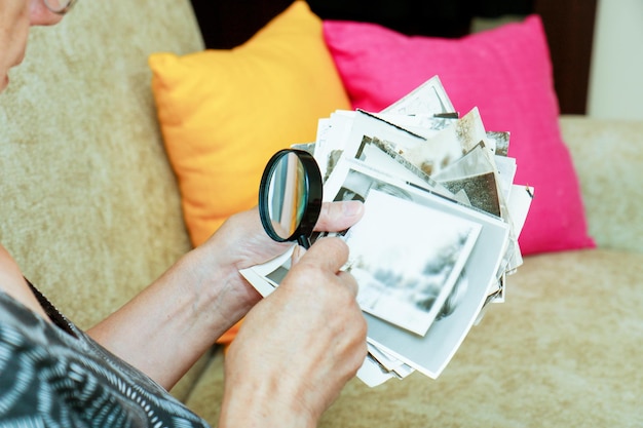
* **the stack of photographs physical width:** 22 cm
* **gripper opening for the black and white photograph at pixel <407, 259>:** 9 cm
